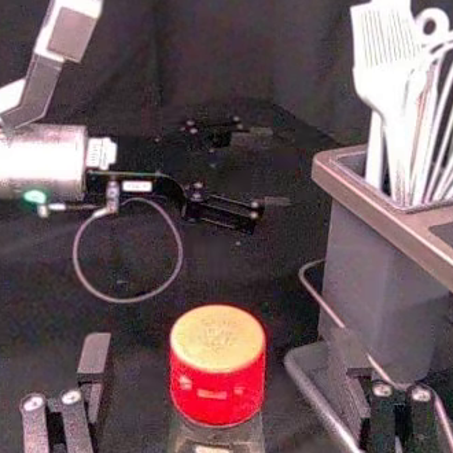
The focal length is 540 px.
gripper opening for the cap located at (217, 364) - 1 inch
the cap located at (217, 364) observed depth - 6 inches
